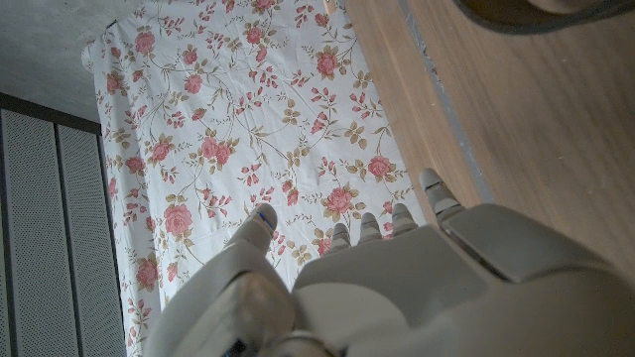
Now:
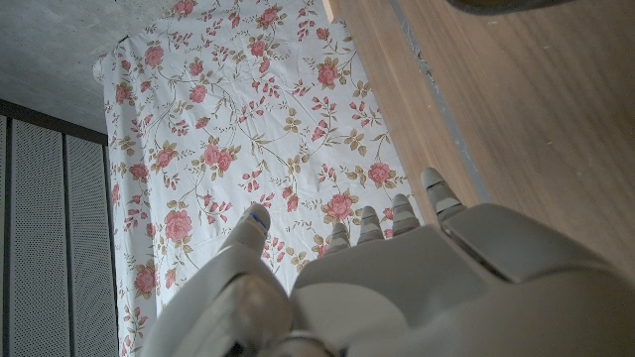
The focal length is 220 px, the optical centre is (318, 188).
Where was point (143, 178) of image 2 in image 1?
[140, 172]
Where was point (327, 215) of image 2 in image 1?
[328, 209]
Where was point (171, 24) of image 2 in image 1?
[161, 8]
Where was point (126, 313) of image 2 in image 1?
[130, 306]
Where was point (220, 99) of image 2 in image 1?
[216, 90]
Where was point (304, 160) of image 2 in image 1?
[303, 153]
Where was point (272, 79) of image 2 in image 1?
[269, 69]
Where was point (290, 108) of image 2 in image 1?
[288, 99]
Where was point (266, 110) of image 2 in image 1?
[264, 101]
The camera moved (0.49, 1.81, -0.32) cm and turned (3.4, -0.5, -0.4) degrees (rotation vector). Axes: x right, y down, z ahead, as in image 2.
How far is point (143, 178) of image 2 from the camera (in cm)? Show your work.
In image 1: (140, 172)
Lens distortion: small
Without the rotation = (140, 172) rotated by (-3.4, 0.5, 0.4) degrees = (144, 184)
Shift in y = 184 − 178 = 6 px, too small to triangulate
Depth ≈ 66.6 cm
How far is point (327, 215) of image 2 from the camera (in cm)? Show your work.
In image 1: (328, 209)
Lens distortion: small
Without the rotation = (328, 209) rotated by (-3.4, 0.5, 0.4) degrees = (330, 222)
Shift in y = 222 − 215 = 7 px, too small to triangulate
Depth ≈ 51.0 cm
